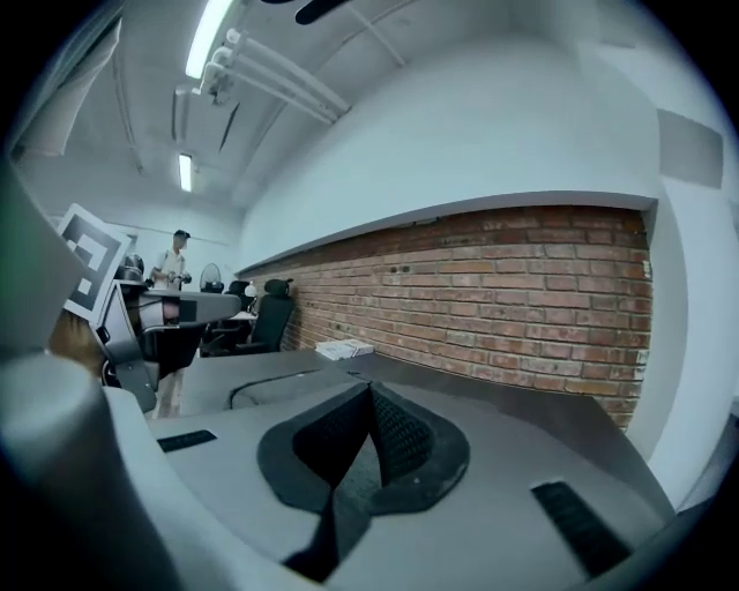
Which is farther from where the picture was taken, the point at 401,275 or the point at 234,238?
the point at 234,238

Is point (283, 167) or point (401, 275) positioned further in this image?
point (283, 167)

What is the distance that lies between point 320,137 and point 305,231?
110.3 centimetres

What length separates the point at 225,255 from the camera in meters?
3.11

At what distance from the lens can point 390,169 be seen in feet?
2.49

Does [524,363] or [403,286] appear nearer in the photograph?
[524,363]

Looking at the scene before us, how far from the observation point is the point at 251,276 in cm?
268.7

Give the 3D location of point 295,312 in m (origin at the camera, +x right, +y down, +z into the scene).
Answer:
(-0.683, 0.136, 1.488)

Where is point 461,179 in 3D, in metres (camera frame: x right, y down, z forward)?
(0.337, -0.442, 0.542)

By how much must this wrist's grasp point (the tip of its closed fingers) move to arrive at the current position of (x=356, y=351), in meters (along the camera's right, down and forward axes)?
(-0.065, 0.207, 0.705)

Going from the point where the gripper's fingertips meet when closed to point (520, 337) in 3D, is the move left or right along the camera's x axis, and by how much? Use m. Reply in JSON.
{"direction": "right", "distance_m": 0.534}

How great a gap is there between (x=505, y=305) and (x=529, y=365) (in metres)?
0.23

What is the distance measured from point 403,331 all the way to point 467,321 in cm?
29.0

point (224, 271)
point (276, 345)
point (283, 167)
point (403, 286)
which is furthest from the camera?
point (224, 271)

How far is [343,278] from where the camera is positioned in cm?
110.8

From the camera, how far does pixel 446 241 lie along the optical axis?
28.01 inches

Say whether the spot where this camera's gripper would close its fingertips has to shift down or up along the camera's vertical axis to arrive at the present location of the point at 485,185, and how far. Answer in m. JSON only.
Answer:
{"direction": "up", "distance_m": 0.446}

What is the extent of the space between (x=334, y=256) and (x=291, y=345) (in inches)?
36.14

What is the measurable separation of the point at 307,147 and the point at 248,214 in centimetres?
237.4

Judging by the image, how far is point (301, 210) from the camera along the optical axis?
132.2 cm

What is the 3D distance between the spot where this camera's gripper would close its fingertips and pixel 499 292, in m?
0.67

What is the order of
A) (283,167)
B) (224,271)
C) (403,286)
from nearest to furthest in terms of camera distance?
(403,286) → (283,167) → (224,271)

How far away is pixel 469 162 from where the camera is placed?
0.52m

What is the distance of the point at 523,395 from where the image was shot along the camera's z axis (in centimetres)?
41.2

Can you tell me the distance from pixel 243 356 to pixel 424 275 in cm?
84.7

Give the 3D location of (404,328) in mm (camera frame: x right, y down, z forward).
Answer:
(156, 147, 804)

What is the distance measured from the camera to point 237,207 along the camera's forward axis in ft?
10.39
